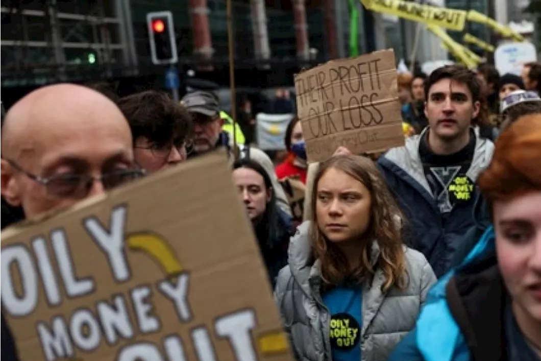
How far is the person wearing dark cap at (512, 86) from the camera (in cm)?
830.5
